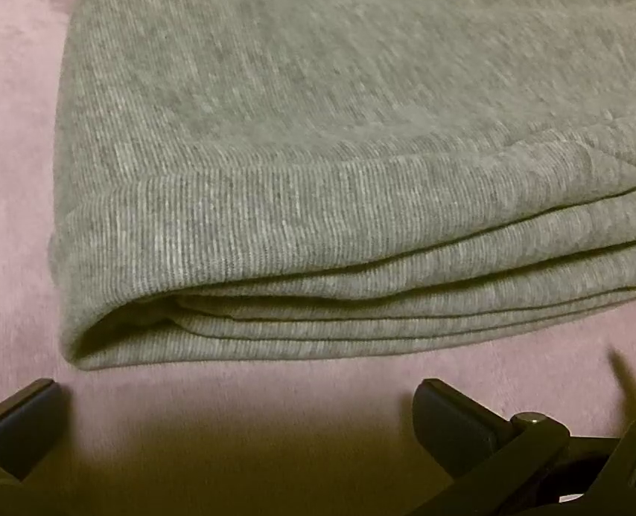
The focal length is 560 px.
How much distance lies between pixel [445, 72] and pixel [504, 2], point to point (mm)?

About 62 millimetres

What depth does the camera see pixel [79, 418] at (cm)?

About 14.6 centimetres

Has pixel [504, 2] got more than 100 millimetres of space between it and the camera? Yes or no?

Yes

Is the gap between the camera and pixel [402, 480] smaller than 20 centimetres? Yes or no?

Yes

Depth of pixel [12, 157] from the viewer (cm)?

About 18.8 centimetres

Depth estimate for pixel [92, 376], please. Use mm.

About 153 millimetres

